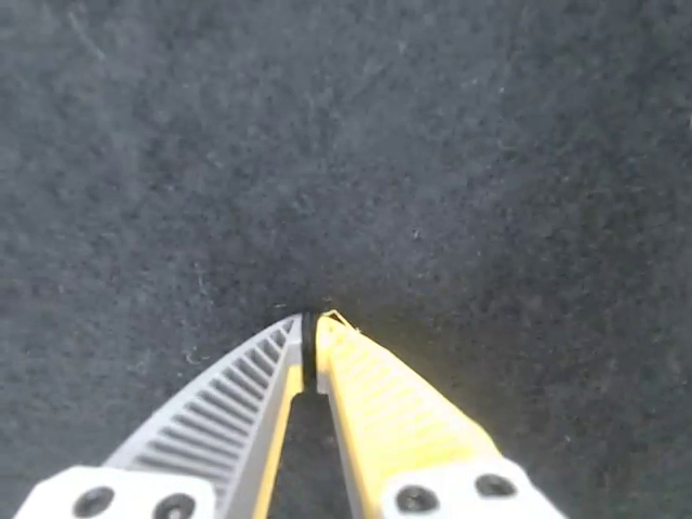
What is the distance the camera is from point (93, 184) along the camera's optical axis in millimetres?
97

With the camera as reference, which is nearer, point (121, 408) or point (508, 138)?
point (508, 138)

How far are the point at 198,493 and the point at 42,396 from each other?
0.075m

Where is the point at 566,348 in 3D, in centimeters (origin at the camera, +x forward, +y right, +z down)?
(11.7, 5.5, 2.3)

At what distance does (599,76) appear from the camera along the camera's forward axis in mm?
90

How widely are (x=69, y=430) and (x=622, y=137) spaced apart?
0.469 ft

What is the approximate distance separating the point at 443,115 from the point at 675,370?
8.8cm

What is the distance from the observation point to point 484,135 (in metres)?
0.095

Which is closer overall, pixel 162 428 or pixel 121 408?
pixel 162 428

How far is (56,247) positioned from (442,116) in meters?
0.083

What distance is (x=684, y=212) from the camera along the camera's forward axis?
0.336 ft

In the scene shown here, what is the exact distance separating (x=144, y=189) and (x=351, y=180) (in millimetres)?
41

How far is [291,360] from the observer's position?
107mm

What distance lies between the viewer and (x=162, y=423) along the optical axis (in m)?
0.085

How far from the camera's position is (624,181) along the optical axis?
99 millimetres

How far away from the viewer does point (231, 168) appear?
0.096 m

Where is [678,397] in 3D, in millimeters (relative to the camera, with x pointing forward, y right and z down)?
(124, 87, 37)

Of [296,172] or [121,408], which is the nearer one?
[296,172]

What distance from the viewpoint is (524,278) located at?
0.108 m

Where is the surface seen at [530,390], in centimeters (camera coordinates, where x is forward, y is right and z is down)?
(12.2, 4.9, 3.4)
